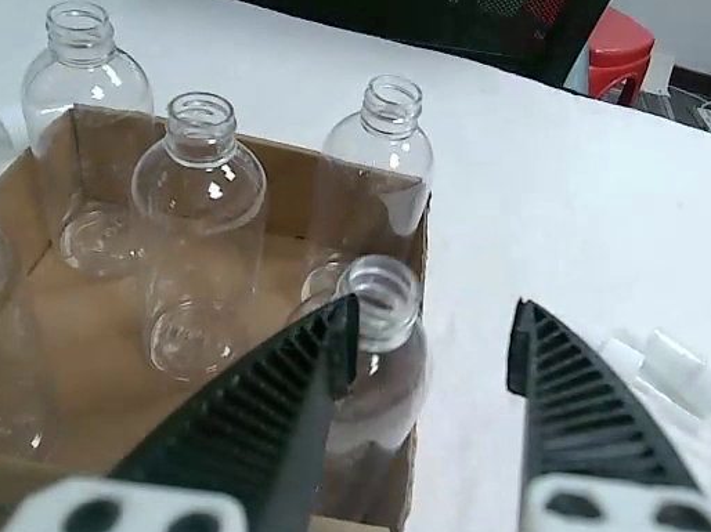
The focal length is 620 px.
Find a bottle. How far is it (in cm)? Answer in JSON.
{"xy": [82, 71], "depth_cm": 22.9}
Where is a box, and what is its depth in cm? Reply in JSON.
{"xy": [114, 395], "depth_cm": 24.9}
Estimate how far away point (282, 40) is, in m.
0.483
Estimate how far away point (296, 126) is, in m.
0.405
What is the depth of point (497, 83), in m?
0.515
